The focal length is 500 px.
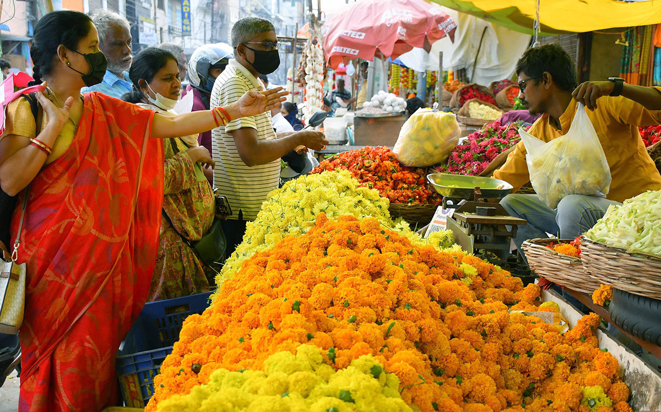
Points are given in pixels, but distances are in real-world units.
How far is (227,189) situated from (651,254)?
96.5 inches

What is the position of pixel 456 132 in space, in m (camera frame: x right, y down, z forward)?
(1.06, -0.61, 4.14)

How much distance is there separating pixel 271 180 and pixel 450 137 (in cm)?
166

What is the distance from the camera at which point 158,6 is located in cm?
1948

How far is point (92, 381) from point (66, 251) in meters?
0.55

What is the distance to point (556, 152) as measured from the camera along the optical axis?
2611 mm

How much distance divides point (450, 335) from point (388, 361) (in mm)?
404

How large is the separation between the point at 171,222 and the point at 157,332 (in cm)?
59

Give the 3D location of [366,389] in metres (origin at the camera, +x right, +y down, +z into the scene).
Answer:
(0.08, 0.41, 1.12)

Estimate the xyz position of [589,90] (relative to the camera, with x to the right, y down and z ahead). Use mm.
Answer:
(1263, -565, 2414)

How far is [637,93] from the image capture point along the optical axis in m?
2.47

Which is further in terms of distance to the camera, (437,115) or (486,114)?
(486,114)

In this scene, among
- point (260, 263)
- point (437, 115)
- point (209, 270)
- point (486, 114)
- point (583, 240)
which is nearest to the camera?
point (583, 240)

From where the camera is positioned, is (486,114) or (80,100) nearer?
(80,100)

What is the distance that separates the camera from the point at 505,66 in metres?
10.5

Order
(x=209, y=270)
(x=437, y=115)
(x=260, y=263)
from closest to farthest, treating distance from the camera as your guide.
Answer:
(x=260, y=263) < (x=209, y=270) < (x=437, y=115)

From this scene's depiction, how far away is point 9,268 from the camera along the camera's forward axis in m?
1.98

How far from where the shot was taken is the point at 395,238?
6.88ft

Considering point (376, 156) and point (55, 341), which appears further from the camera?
point (376, 156)

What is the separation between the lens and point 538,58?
2975 mm

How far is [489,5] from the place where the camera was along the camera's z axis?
6.61 m

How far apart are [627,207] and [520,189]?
2156mm

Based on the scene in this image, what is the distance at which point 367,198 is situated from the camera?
9.93 feet
